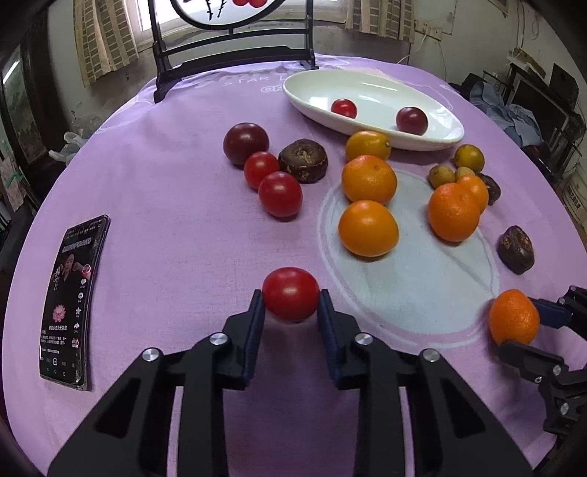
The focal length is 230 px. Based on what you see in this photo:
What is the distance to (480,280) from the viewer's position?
0.415ft

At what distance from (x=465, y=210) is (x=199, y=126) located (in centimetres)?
30.2

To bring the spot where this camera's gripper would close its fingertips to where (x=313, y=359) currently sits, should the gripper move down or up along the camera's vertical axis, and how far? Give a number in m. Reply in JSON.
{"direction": "down", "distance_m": 0.028}

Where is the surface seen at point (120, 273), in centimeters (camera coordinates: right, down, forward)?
(-13.0, 2.5, 13.6)

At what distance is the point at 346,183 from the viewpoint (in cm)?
15.5

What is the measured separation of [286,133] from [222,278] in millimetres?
174

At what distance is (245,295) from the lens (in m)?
0.130

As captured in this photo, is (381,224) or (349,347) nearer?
(349,347)

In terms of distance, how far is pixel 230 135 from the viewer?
0.569ft

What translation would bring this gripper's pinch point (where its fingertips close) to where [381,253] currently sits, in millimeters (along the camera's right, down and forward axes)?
(57, -28, 1)

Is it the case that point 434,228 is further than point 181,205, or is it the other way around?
point 181,205

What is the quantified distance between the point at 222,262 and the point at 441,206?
0.515 ft

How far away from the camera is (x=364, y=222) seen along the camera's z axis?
0.410 feet

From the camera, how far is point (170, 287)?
13.2 cm

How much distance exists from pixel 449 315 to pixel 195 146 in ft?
0.925

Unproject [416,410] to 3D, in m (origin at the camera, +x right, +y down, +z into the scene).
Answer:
(0.043, 0.058, 0.051)

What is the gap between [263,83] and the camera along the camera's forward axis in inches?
12.80

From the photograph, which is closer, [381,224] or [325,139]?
[381,224]

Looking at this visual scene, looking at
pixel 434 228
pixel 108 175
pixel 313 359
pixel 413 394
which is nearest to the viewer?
pixel 413 394

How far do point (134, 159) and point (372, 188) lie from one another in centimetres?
26.6

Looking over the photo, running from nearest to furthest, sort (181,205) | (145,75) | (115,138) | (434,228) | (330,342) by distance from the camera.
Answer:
(330,342)
(434,228)
(181,205)
(115,138)
(145,75)

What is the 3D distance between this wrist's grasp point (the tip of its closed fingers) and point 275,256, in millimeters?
30

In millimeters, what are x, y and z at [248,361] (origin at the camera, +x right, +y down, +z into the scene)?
(-15, 44, 73)

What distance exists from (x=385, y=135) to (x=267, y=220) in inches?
5.20

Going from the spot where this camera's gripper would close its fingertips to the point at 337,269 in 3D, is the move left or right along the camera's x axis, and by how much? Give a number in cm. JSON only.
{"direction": "right", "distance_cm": 3.0}

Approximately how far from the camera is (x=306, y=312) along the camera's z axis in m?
0.110

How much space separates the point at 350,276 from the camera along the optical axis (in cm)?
13.5
